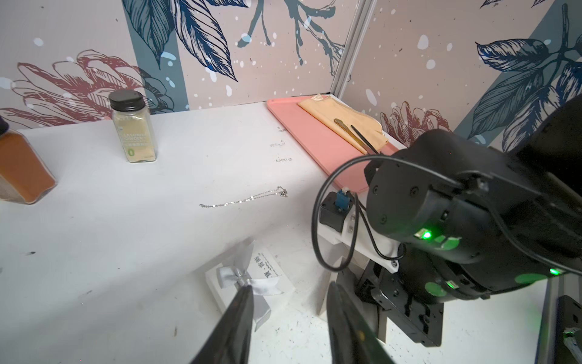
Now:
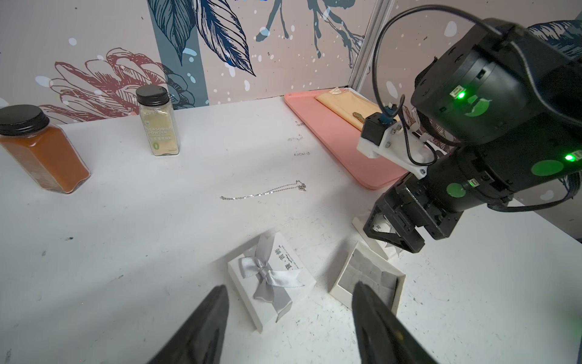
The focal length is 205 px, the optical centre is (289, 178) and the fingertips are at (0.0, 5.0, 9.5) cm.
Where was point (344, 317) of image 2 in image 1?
[323, 323]
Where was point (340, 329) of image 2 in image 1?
[320, 335]
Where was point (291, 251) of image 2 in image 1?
[270, 258]
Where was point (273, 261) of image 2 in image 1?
[252, 270]
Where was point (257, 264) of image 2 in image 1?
[235, 273]
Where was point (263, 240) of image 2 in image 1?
[242, 248]
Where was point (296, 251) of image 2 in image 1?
[276, 258]
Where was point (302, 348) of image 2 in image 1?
[281, 356]
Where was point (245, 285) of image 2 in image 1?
[222, 295]
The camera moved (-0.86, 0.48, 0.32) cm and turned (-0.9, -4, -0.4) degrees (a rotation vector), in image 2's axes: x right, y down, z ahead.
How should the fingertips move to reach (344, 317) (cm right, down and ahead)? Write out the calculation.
Match in image 1: (323, 323)
Lens distortion: small
With the camera's turn undone = (323, 323) rotated by (0.9, 4, 0.4) degrees = (336, 320)
Disparity in x = 336 − 344 = -8 px, too small to triangulate
Depth by eye ≈ 25.1 cm
Right of the camera ≈ 6.7 cm
Down from the camera ≈ 16.1 cm
Offset = (right, down, depth) − fingertips = (6.7, 16.1, 25.1) − (0.0, 5.0, 9.5) = (6.7, 11.1, 15.6) cm
If I closed now, would that point be between the fingertips? no
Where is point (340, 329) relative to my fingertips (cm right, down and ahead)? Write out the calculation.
Match in image 1: (320, 335)
Lens distortion: small
With the camera's turn undone = (320, 335) rotated by (0.9, 4, 0.4) degrees = (333, 332)
Disparity in x = 333 − 340 = -7 px, too small to triangulate
Depth by eye ≈ 24.1 cm
Right of the camera ≈ 6.0 cm
Down from the camera ≈ 16.7 cm
Offset = (right, down, depth) − fingertips = (6.0, 16.7, 24.1) − (0.0, 5.0, 9.5) = (6.0, 11.7, 14.6) cm
If I closed now, would that point be between the fingertips? no
